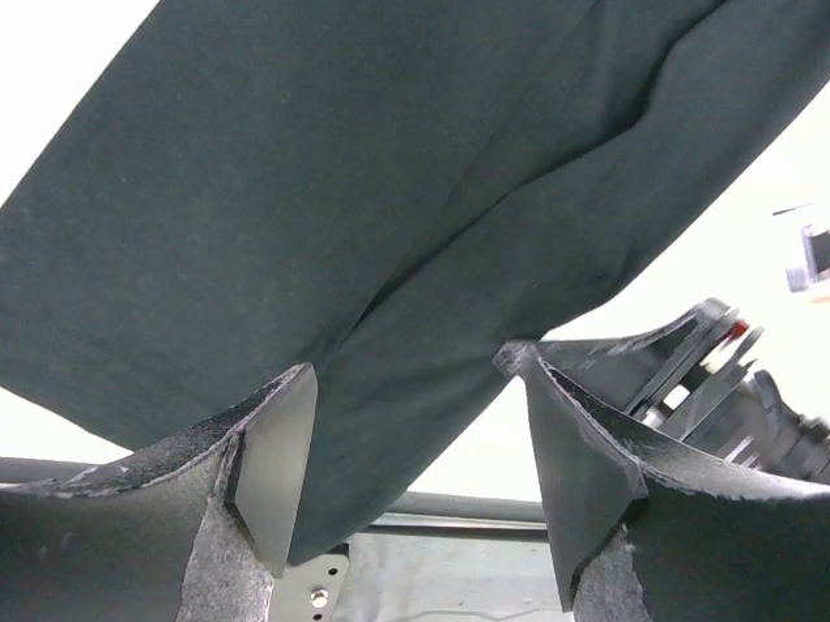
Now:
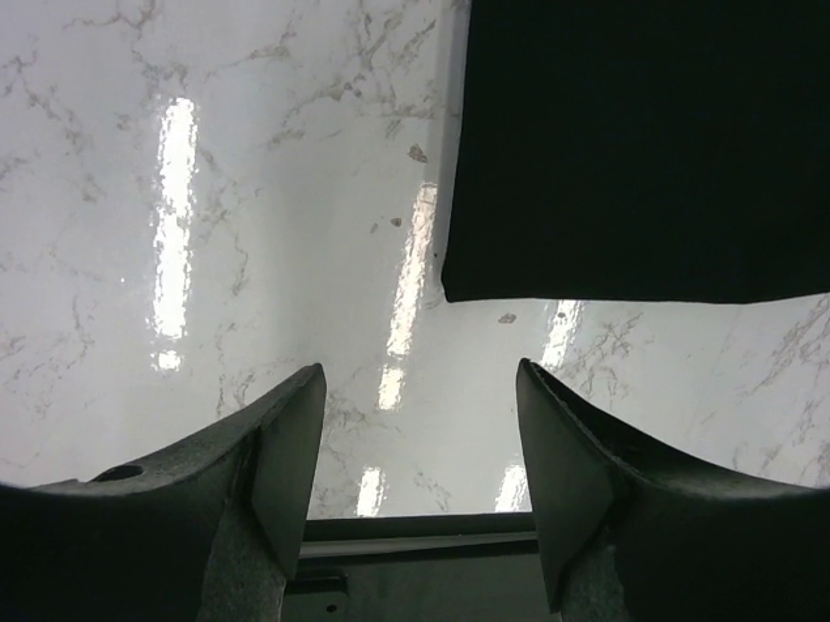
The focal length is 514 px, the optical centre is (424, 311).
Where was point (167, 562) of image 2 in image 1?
on the gripper
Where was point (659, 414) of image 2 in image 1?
hidden
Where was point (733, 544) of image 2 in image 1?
on the gripper
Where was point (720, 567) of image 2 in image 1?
on the gripper
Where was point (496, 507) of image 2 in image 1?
[494, 492]
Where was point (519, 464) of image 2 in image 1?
[520, 453]
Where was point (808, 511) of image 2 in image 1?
on the gripper
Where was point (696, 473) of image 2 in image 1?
on the gripper
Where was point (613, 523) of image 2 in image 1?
on the gripper
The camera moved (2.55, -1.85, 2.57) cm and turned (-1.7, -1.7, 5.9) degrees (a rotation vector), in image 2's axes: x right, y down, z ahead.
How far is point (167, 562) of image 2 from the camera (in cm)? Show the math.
Match in image 1: it moves with the camera, so can't triangulate
Depth by eye ≈ 6.0 cm
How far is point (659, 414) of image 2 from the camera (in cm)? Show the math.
Match in image 1: hidden, so can't triangulate
Depth by eye ≈ 35.4 cm
